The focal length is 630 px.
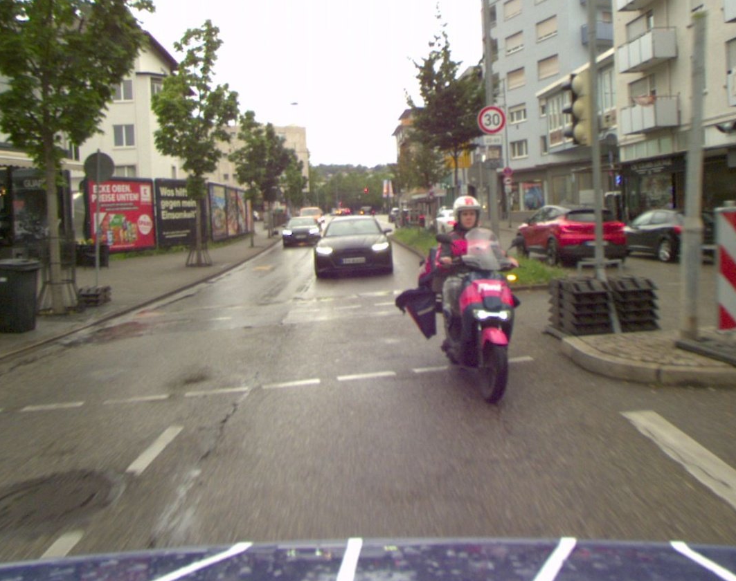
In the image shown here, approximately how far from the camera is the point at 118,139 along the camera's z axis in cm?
5604

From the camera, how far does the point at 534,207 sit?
2122 inches

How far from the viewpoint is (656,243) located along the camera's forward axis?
55.6ft

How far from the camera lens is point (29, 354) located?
847 centimetres

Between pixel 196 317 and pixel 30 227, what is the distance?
36.6ft

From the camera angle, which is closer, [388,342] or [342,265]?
[388,342]

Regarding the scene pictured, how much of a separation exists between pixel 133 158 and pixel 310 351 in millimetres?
54048

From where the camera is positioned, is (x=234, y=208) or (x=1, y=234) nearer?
(x=1, y=234)

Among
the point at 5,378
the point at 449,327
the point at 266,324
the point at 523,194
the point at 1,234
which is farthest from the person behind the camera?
the point at 523,194

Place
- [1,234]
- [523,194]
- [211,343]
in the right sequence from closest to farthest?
[211,343] < [1,234] < [523,194]

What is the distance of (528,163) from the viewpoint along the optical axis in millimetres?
47581

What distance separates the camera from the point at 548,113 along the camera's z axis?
138ft

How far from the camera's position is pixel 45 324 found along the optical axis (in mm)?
10559

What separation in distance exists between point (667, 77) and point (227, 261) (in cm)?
1971

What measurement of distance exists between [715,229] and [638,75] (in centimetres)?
2689

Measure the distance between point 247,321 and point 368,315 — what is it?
2008 millimetres

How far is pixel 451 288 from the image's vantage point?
6.10m

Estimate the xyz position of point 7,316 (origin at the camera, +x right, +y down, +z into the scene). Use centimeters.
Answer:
(-521, 35, 905)

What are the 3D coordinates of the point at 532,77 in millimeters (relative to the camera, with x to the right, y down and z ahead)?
(12232, -15995, 45937)

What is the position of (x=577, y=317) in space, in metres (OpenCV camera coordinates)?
(2.19, 0.25, 6.78)

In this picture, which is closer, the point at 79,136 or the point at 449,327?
the point at 449,327

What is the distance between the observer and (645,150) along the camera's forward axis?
28567mm

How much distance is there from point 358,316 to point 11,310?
520 cm
